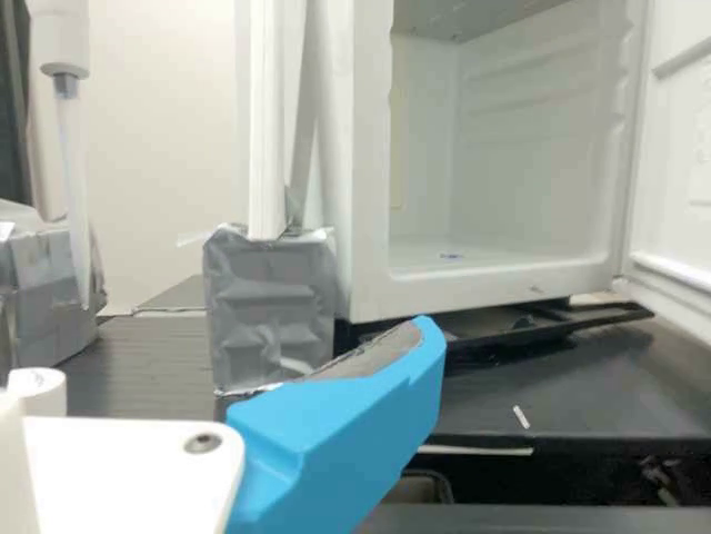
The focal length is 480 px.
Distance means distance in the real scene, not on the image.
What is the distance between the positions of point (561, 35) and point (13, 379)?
59.2 cm

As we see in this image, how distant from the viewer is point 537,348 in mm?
442

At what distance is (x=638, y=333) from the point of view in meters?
0.50

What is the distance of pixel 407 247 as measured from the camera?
1.987 feet

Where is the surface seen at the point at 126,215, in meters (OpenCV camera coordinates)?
(-0.477, -0.105, 0.994)

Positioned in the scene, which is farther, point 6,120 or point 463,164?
point 6,120

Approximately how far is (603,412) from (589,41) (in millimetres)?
396

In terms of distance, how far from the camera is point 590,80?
1.705 feet

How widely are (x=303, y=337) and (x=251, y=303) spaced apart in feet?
0.15

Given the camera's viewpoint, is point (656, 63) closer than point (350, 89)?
No

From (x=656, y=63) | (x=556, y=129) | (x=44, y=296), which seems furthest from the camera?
(x=556, y=129)

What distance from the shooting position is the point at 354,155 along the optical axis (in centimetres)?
36.3

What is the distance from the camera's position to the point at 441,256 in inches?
20.77

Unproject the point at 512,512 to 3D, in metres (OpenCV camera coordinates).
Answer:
(0.066, 0.106, 0.211)

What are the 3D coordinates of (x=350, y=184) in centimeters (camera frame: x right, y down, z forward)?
(-0.7, -6.3, 36.7)

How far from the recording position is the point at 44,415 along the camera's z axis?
251 millimetres

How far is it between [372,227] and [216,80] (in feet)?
2.35

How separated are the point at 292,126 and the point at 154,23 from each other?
715 mm

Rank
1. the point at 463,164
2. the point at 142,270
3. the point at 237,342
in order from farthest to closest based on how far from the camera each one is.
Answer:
1. the point at 142,270
2. the point at 463,164
3. the point at 237,342

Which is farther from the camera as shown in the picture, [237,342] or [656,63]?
[656,63]

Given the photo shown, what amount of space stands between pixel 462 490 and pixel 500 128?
0.48 meters

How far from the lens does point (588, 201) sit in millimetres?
528

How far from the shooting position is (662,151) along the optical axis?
0.44 m
